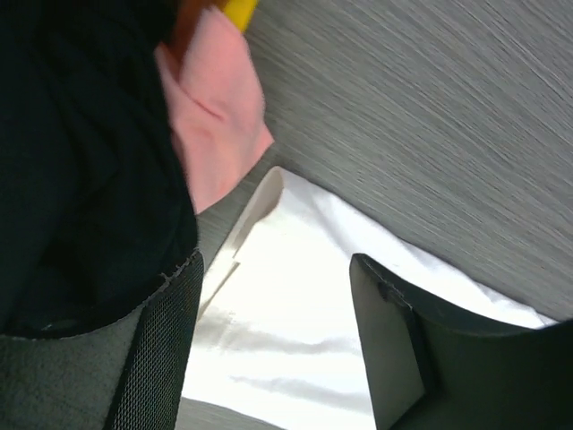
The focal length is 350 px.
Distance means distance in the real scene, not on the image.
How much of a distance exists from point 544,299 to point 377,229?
189 mm

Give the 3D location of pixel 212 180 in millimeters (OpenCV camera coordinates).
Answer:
(-42, -20, 196)

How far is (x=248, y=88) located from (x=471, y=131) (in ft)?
0.594

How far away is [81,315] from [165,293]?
22 millimetres

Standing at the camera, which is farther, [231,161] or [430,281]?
[430,281]

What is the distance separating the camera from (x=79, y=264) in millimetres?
156

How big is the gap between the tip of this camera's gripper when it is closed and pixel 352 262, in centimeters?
3.0

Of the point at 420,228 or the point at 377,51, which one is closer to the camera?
the point at 377,51

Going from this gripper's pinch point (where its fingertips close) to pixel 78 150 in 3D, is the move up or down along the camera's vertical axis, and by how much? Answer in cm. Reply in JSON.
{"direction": "up", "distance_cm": 4.3}

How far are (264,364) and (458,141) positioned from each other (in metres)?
0.240

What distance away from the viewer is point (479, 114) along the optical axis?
265mm

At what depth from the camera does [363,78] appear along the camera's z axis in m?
0.245

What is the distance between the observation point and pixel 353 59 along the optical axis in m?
0.241

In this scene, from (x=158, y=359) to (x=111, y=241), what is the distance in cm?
7.9

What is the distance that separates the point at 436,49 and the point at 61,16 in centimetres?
22.8

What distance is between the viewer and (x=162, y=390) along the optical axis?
0.097 meters

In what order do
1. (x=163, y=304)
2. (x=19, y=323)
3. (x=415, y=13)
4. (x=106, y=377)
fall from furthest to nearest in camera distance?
1. (x=415, y=13)
2. (x=19, y=323)
3. (x=163, y=304)
4. (x=106, y=377)

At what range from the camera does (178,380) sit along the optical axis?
113 millimetres

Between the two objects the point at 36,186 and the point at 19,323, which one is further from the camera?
the point at 19,323

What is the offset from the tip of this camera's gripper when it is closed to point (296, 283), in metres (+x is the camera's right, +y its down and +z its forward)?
(0.011, 0.035, 0.132)

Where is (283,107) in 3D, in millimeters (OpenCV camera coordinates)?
(-3, -75, 243)

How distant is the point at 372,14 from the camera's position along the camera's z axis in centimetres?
23.5

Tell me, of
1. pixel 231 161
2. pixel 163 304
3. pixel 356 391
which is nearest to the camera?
pixel 163 304

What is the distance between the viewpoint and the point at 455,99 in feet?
0.851

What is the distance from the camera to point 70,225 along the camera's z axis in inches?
5.86

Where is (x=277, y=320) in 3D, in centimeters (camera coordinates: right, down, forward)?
(-0.8, 8.5, 28.8)

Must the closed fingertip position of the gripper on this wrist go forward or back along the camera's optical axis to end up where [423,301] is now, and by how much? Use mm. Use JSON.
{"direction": "back", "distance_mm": 57}
